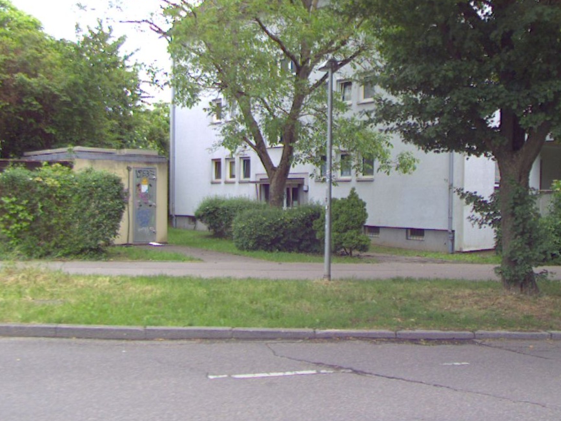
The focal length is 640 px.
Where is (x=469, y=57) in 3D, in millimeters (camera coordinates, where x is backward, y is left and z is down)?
(-8428, -2509, -1947)

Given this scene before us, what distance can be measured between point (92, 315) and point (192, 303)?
1336 millimetres

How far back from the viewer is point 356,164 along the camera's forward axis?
785 inches

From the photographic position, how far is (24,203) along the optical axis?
1443 centimetres

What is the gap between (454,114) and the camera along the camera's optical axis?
8726mm

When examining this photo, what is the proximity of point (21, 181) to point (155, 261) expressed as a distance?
140 inches

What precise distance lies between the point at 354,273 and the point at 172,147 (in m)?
22.6

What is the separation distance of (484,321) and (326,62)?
5667 millimetres

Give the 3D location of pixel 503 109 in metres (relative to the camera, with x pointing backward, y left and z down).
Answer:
(-9.24, -3.26, -1.42)

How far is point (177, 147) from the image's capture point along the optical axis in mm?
33097

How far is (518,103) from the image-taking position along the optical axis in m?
8.71

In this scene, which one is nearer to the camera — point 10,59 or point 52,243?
point 52,243

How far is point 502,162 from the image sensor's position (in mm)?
9334

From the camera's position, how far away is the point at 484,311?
849cm

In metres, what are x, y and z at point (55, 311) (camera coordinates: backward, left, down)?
(-7.46, 2.64, 1.13)

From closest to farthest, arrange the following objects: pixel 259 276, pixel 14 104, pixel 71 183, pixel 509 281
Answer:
1. pixel 509 281
2. pixel 259 276
3. pixel 71 183
4. pixel 14 104

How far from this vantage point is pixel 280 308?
27.3 feet

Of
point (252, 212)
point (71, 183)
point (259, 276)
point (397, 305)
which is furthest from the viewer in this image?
point (252, 212)

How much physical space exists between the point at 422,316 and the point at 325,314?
1.26 m

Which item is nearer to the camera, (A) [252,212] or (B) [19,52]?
(A) [252,212]

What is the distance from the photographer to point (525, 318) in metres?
8.38

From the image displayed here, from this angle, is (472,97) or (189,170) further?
(189,170)

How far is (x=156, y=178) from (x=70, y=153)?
2851mm
